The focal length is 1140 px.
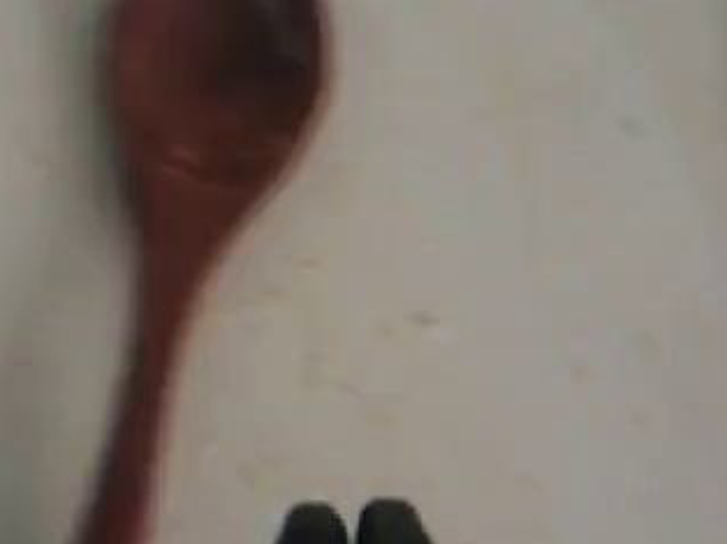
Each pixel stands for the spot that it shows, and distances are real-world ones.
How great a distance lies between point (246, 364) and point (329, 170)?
0.149 feet

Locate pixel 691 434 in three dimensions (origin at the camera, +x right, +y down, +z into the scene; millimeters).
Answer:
(75, 37, 261)

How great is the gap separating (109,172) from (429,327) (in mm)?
72

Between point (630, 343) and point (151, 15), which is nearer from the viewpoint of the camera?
point (151, 15)

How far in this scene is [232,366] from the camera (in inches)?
8.46

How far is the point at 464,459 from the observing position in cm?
23.3

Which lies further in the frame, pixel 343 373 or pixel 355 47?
pixel 355 47

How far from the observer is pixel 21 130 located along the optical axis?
0.21 m

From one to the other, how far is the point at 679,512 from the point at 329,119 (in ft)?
0.38

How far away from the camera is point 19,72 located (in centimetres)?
21.1

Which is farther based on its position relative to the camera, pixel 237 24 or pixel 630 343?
pixel 630 343

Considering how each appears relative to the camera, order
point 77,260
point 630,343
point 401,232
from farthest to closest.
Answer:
point 630,343 → point 401,232 → point 77,260

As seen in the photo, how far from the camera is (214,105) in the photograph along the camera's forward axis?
0.21 m

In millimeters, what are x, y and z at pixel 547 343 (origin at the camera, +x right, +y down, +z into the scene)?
(40, 16, 249)

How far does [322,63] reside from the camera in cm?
22.3

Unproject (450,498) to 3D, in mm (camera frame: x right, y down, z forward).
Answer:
(17, 46, 229)

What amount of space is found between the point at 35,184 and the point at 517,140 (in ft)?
0.35

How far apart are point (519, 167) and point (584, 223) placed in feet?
0.07

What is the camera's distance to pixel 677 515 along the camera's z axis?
0.832 ft

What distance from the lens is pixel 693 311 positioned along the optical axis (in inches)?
10.62

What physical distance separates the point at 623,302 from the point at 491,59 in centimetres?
6.3

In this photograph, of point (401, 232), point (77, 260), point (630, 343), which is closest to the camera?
point (77, 260)

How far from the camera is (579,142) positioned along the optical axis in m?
0.27
